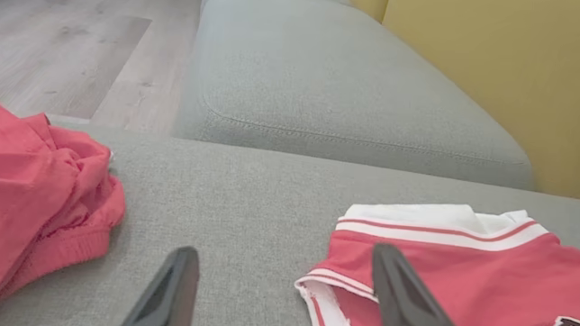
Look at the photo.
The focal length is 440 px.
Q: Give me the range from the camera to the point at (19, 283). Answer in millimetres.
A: 220 millimetres
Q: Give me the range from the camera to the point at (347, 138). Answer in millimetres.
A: 625 millimetres
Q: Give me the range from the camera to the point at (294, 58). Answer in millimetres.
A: 796 millimetres
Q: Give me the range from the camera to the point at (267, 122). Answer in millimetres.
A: 609 millimetres
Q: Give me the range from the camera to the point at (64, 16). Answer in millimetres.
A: 2021 millimetres
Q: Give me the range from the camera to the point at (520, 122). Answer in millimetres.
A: 825 millimetres
